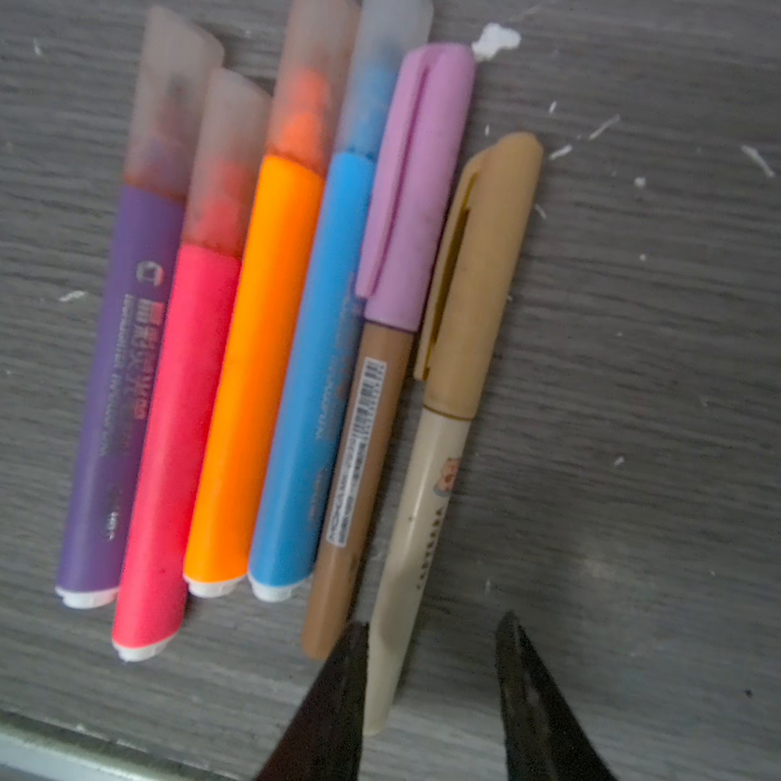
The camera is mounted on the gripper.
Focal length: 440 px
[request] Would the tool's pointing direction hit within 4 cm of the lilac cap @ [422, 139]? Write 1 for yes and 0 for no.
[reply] 0
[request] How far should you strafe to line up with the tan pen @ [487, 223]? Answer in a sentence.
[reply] To be in line with the tan pen @ [487, 223], the fingertips should slide 1.2 cm right.
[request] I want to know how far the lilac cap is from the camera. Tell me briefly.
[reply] The lilac cap is at a depth of 9.3 cm.
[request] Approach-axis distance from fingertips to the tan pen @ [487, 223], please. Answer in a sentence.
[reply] The axial distance from the jaws to the tan pen @ [487, 223] is 3.7 cm.
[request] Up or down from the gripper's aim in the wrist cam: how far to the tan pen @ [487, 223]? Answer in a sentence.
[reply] To line the gripper up with the tan pen @ [487, 223] in its own frame, it must move 7.6 cm up.
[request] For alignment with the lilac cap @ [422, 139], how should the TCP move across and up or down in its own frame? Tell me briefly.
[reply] Move 0.2 cm left and 9.1 cm up.
